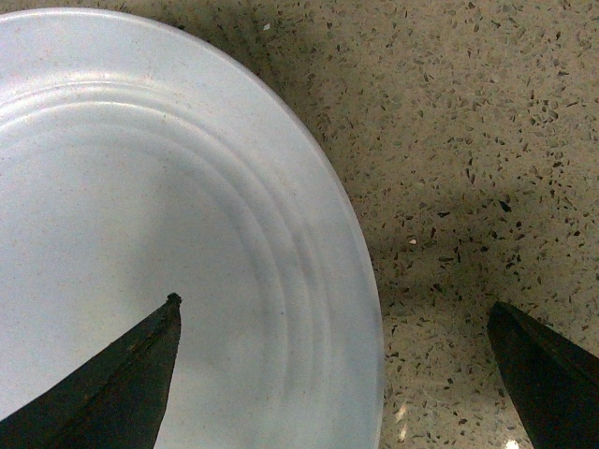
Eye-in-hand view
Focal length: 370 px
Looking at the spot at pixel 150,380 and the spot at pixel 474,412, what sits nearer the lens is the spot at pixel 150,380.
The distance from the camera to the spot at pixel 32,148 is 5.4 in.
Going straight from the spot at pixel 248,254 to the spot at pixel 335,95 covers 2.6 in.
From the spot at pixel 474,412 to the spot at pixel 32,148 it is 7.0 in.
